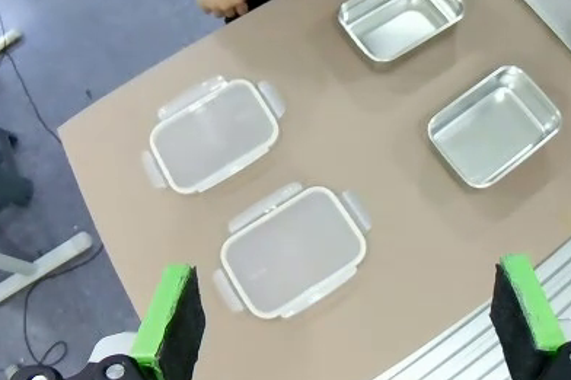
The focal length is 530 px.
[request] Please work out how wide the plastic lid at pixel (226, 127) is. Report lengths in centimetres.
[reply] 19.1
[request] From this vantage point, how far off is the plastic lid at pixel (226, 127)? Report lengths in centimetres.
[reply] 79.3
